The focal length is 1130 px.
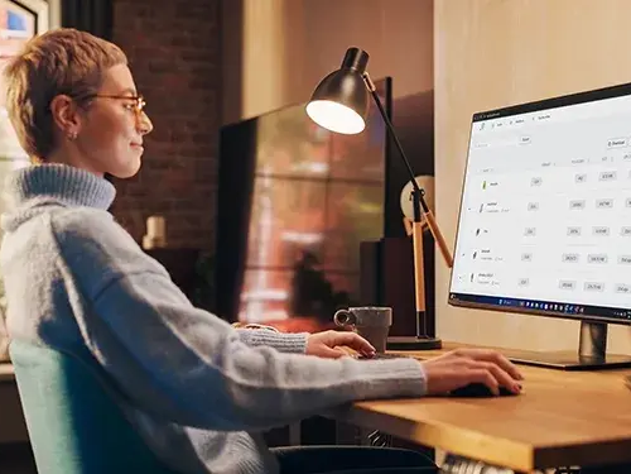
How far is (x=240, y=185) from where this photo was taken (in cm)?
461

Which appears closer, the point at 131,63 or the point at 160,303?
the point at 160,303

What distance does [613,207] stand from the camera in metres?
1.77

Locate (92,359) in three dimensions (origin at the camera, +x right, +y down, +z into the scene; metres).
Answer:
(-0.28, 0.16, 1.43)

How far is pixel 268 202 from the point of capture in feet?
14.0

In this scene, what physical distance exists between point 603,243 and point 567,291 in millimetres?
111

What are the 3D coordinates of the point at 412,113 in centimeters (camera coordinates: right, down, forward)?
(30, -38, 345)

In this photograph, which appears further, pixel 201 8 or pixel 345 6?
pixel 201 8

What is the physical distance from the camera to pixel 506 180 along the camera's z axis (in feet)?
6.65

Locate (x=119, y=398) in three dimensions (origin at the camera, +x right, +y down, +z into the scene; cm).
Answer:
(-25, 20, 142)

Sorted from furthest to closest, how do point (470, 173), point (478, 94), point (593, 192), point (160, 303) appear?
point (478, 94), point (470, 173), point (593, 192), point (160, 303)

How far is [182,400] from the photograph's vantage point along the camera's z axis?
139cm

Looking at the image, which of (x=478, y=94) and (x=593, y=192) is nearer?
(x=593, y=192)

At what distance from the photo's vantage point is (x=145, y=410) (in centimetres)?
144

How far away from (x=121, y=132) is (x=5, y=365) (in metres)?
3.84

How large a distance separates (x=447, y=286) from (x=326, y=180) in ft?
3.43

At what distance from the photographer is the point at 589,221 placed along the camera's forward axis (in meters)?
1.82

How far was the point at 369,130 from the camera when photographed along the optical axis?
3277 millimetres

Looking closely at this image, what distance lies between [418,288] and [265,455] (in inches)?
29.2

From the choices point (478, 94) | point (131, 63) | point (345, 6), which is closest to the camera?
point (478, 94)

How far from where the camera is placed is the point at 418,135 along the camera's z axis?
3.38m

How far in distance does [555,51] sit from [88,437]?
1335 millimetres

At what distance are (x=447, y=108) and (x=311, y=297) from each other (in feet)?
4.16
